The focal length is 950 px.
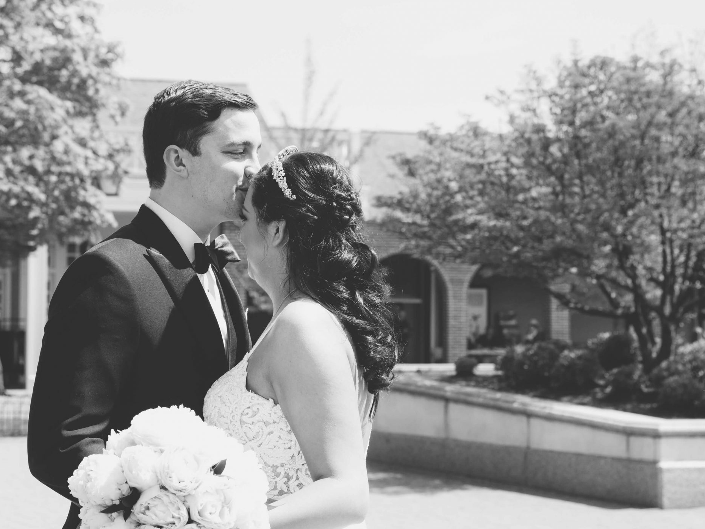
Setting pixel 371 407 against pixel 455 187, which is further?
pixel 455 187

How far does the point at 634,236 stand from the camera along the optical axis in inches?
430

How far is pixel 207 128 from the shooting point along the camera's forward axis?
2.53 metres

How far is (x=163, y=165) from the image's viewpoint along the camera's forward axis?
261 centimetres

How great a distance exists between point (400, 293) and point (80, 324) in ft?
98.4

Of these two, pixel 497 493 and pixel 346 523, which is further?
pixel 497 493

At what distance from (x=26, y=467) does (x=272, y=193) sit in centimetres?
987

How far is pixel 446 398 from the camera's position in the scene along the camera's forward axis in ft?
37.0

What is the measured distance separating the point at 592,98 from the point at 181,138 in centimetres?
915

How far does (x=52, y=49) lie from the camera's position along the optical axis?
1296cm

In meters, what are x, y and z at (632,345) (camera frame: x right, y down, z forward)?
(3.88, 1.12, 13.32)

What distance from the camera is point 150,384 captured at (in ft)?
7.54

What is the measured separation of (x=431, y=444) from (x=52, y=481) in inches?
383

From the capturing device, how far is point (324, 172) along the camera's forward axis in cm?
246

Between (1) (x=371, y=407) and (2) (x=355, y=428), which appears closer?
(2) (x=355, y=428)

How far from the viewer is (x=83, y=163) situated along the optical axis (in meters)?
12.9

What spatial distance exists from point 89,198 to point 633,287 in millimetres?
7457

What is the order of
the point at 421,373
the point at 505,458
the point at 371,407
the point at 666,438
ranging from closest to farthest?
the point at 371,407
the point at 666,438
the point at 505,458
the point at 421,373

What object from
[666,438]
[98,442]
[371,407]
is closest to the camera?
[98,442]

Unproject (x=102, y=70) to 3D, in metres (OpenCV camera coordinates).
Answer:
(-3.63, -2.81, 13.64)

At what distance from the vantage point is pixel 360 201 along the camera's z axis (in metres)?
2.55

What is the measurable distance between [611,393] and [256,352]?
1008cm

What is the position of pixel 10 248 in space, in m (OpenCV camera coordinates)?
(-5.12, -0.24, 14.01)
